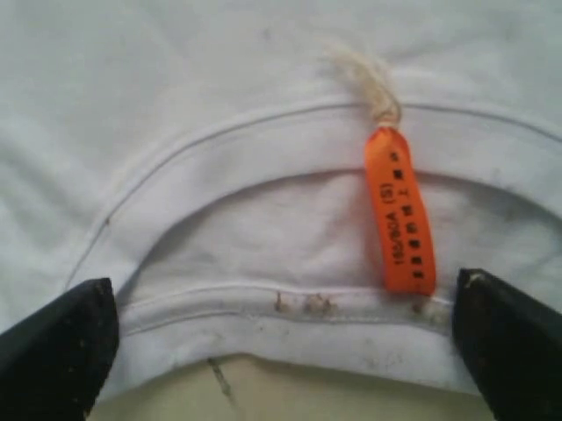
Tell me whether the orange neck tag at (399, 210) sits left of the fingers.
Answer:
no
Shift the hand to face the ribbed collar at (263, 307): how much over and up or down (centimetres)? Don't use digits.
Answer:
left: one centimetre and down: one centimetre
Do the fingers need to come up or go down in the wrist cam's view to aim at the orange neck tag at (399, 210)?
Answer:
up
